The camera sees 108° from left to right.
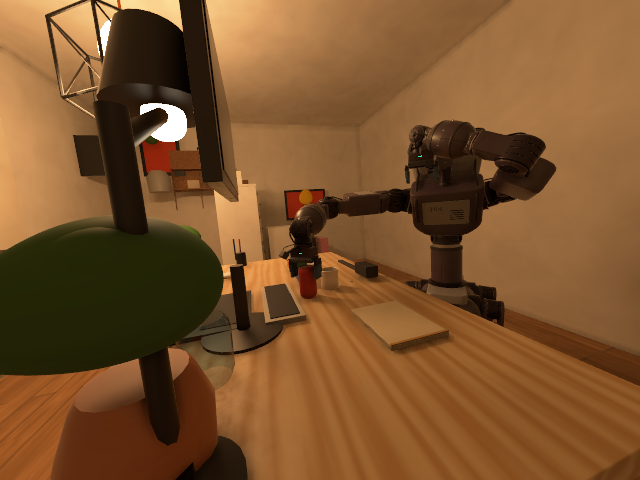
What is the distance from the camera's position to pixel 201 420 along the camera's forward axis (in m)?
0.280

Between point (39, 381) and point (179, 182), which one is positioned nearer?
point (39, 381)

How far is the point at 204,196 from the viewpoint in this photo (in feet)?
13.260

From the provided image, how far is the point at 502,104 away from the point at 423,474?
2.805 metres

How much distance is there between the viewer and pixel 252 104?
344.9 cm

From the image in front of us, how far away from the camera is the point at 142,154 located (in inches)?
142.42

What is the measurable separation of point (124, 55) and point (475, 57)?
10.047 feet

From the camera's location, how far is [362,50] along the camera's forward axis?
2.452 m

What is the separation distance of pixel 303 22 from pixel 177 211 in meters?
3.277

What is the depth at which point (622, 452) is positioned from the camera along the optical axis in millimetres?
288

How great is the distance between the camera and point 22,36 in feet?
6.434

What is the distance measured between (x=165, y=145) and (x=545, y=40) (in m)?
4.556

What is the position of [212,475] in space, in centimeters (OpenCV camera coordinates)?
(-12.4, 27.3, 27.1)

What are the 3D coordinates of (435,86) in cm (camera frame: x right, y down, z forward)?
(137.7, -183.0, 279.3)

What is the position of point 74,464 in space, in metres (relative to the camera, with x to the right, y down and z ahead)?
(-0.232, 0.212, 0.221)

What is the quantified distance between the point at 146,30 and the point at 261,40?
2.434 m

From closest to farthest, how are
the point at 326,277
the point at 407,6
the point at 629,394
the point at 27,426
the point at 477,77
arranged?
the point at 629,394
the point at 326,277
the point at 27,426
the point at 407,6
the point at 477,77

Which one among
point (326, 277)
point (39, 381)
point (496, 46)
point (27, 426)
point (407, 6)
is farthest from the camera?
point (496, 46)

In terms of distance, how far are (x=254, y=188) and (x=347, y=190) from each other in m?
2.277

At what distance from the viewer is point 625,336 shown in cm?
153.7

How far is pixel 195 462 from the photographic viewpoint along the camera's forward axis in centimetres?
26.9

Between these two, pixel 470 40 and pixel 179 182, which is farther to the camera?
pixel 179 182

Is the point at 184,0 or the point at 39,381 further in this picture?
the point at 39,381
